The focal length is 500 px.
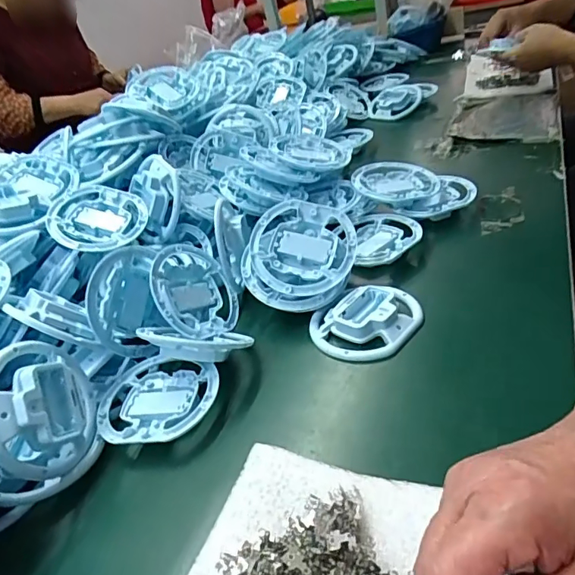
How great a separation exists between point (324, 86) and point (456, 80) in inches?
12.03

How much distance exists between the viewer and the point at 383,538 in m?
0.30

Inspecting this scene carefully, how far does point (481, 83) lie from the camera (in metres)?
0.93

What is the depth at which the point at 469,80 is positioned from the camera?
0.96 meters

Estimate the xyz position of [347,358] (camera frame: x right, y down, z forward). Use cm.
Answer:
(5.3, 6.3, 44.7)

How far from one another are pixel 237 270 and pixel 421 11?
3.187 ft

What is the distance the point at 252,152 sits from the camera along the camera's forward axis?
679 mm

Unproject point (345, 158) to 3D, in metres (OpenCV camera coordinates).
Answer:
(0.076, -0.168, 0.650)

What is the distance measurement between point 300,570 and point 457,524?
0.10 meters

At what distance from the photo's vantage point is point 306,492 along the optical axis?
0.34 meters

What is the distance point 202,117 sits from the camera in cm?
73.9

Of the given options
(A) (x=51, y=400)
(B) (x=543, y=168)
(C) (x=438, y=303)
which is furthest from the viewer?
(B) (x=543, y=168)

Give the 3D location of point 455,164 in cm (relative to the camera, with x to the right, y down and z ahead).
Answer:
(24.0, -17.5, 71.4)

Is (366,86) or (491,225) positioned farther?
(366,86)

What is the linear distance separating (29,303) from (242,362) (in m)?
0.20

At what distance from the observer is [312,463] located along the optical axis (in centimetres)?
35.6

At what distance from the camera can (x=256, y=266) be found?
1.659 ft

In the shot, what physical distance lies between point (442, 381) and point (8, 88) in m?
1.45

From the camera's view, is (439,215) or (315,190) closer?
(439,215)

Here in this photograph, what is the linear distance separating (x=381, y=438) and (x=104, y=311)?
274 millimetres

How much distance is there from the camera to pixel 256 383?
0.46 meters

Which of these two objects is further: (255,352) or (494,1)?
(494,1)

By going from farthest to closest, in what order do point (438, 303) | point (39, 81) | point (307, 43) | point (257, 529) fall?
point (39, 81)
point (307, 43)
point (438, 303)
point (257, 529)
